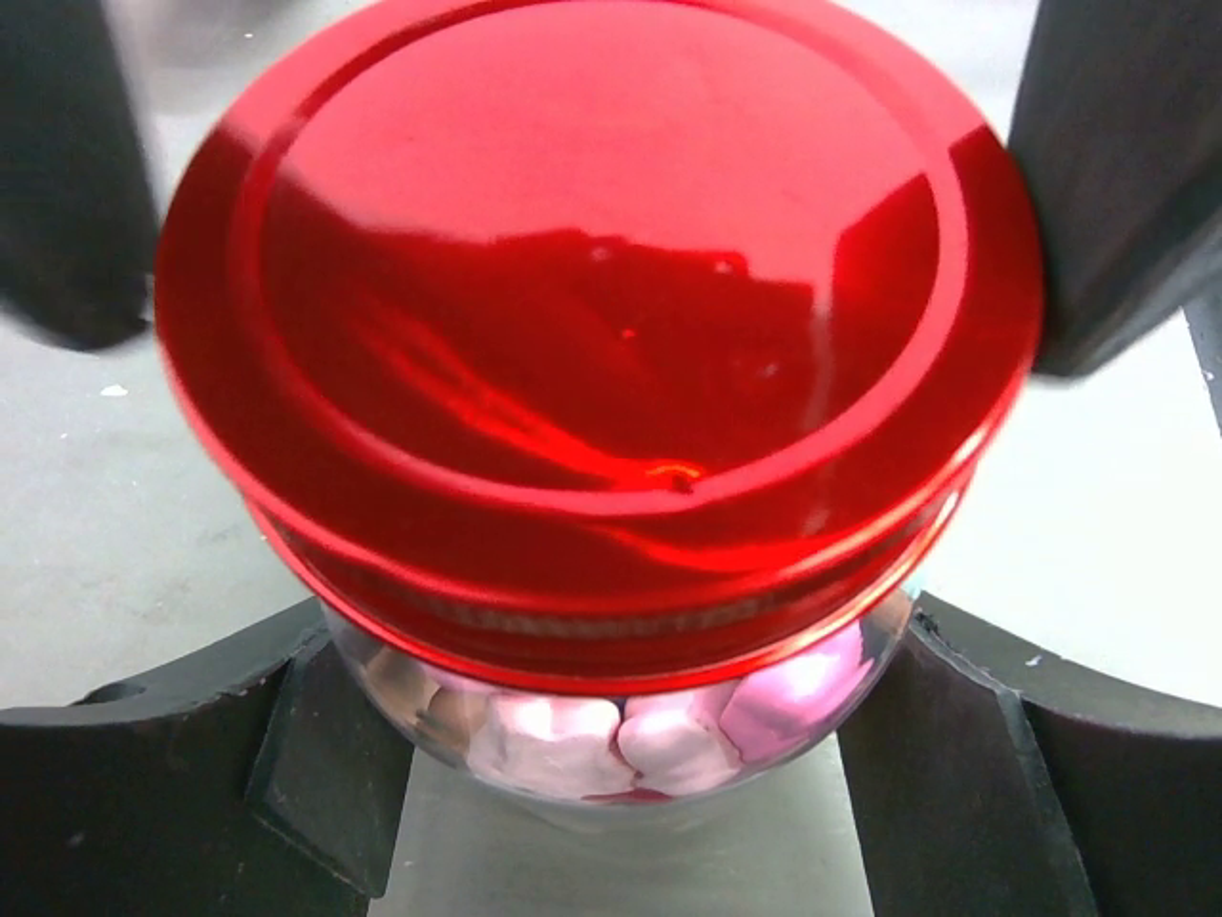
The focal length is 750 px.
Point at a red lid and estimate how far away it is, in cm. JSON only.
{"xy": [600, 329], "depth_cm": 5.0}
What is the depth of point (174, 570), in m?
0.181
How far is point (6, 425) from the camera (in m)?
0.202
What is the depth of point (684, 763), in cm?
7.4
